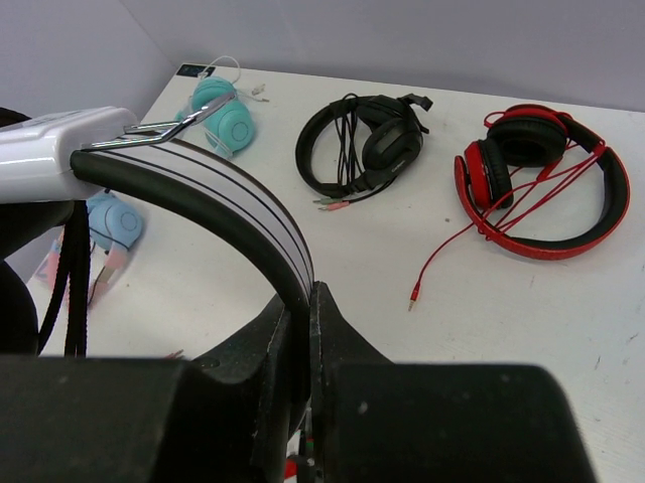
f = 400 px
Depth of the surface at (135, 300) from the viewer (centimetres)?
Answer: 65.1 centimetres
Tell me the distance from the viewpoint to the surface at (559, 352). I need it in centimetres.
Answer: 41.6 centimetres
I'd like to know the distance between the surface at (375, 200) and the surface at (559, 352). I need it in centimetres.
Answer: 29.7 centimetres
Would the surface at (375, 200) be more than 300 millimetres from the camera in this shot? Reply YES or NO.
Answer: YES
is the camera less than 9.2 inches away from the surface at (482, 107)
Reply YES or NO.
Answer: NO
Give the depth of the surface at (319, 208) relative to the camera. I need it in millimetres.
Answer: 601 millimetres
